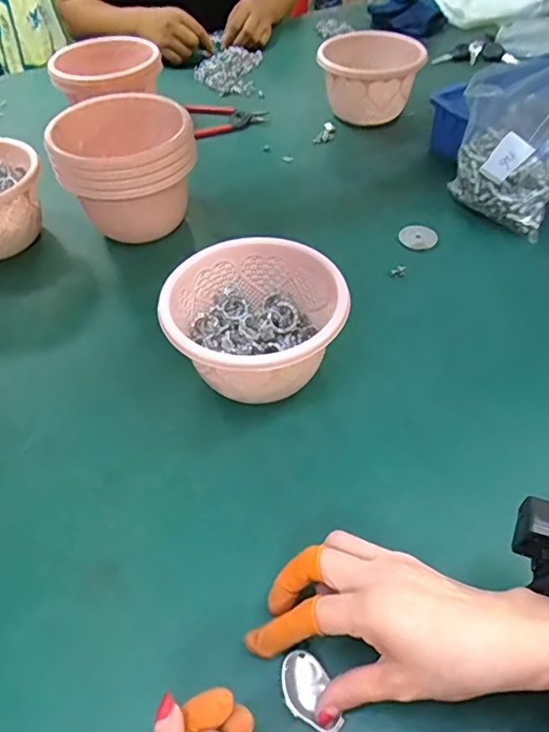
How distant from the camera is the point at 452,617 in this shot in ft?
0.964

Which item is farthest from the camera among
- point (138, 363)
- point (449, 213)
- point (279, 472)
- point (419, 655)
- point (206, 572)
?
point (449, 213)

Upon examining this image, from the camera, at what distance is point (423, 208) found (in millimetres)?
670

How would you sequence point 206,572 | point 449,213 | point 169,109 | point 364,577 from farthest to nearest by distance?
1. point 449,213
2. point 169,109
3. point 206,572
4. point 364,577

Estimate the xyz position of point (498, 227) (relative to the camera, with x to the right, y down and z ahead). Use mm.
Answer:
(260, -160, 631)

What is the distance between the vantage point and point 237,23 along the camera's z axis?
0.954 m

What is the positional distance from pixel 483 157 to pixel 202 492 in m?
0.488

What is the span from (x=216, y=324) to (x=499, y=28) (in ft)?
3.003

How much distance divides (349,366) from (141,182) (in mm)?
291

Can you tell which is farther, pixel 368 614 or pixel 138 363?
pixel 138 363

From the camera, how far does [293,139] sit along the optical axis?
30.73 inches

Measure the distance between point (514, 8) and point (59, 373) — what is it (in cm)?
125.4

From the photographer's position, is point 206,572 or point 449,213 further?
point 449,213

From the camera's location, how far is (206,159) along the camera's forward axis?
2.398 feet

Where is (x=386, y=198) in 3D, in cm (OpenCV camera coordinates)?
(14.3, -21.4, 69.6)

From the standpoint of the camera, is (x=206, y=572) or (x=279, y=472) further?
(x=279, y=472)

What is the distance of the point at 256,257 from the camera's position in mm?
494

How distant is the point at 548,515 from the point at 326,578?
0.444 ft

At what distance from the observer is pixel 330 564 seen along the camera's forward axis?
1.078 ft

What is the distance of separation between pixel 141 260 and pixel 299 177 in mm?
253

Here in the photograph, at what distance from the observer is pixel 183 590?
37.4 cm

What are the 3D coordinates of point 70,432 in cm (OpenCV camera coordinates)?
(-17.6, 5.7, 46.8)

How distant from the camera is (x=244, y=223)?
0.665 metres
